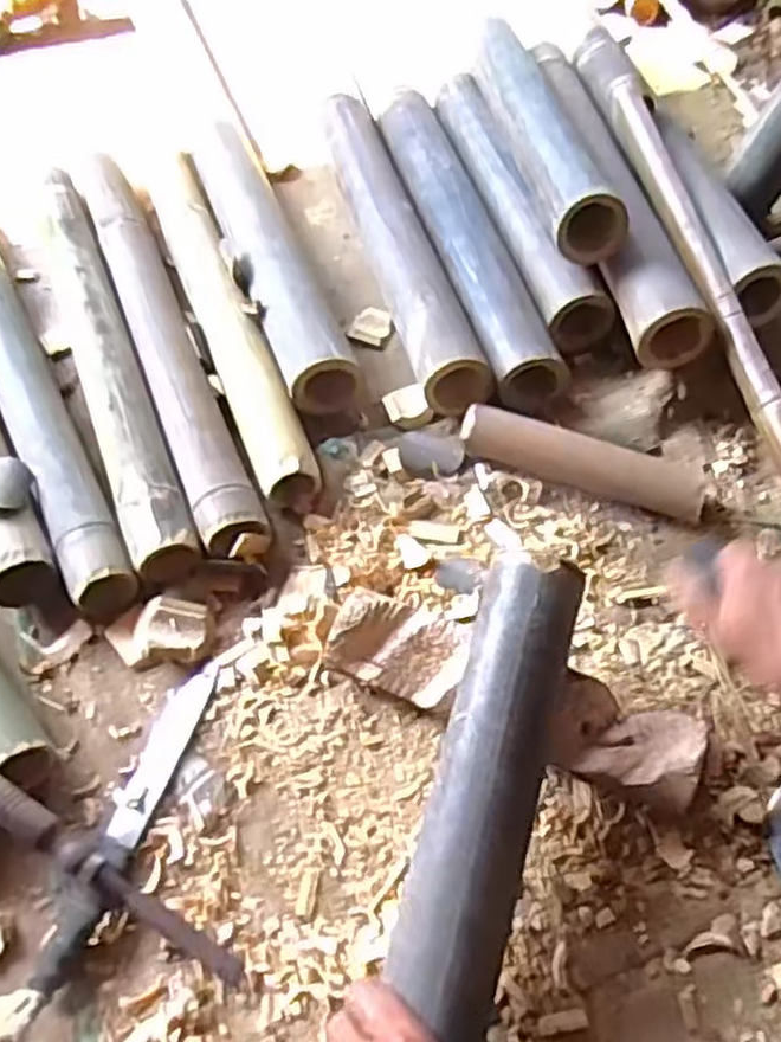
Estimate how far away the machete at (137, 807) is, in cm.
67.1
